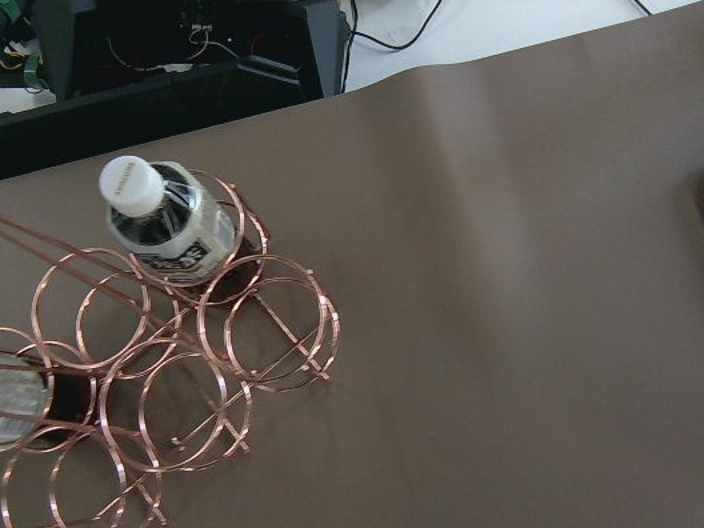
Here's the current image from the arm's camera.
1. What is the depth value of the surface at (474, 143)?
About 0.543 m
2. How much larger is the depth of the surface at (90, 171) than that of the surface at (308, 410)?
About 0.087 m
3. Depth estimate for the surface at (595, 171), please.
About 0.525 m
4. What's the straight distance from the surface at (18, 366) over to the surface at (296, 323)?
About 0.213 m
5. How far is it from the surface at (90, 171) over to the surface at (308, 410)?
About 0.310 m
